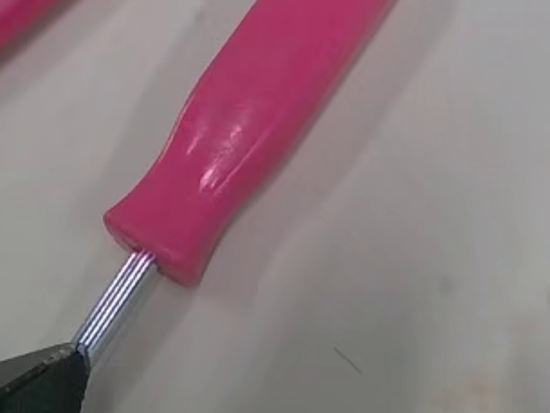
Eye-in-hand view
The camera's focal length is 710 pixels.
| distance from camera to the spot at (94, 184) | 5.4 inches |
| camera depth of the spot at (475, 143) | 5.7 inches |
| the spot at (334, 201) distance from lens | 5.5 inches |
